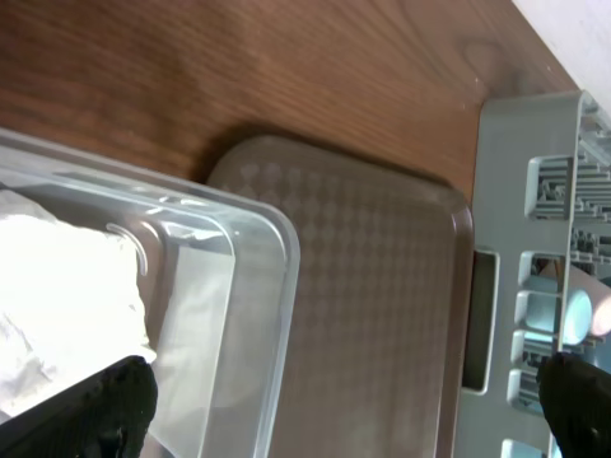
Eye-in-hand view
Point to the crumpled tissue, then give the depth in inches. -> (49, 293), 6 inches
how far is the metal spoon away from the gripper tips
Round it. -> No metal spoon in view, so I can't say.
